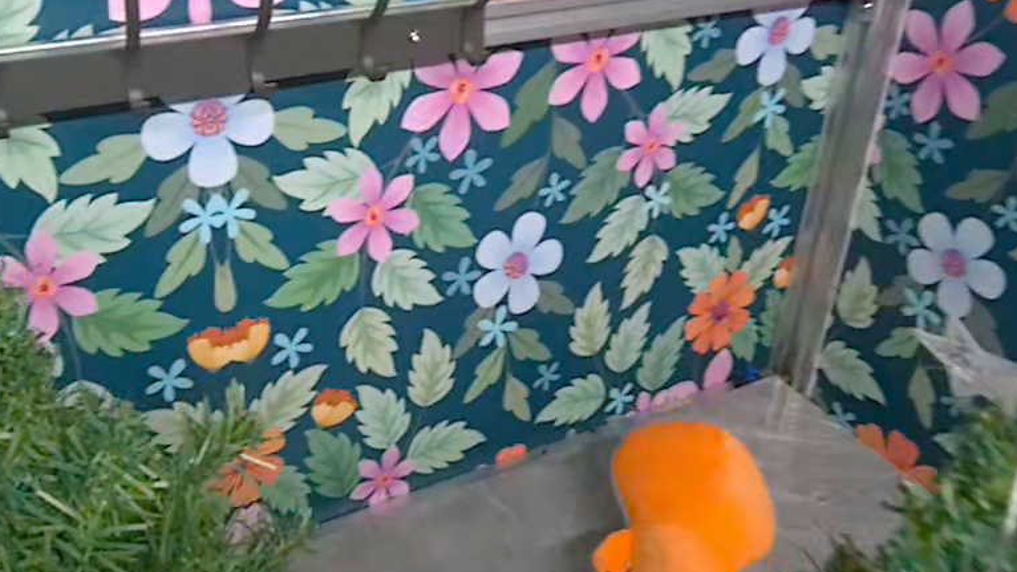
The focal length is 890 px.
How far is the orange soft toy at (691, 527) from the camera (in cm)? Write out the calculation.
Actual size ≈ 11.1 cm
Endpoints: (623, 508), (769, 549)
Size in the image = √((769 - 623)² + (549 - 508)²) = 152 px
Distance = focal length × actual size / size in the image = 890 × 11.1 / 152 = 65.0 cm
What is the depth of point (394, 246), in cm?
69.4
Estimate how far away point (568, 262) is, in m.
0.78
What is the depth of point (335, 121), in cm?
62.8
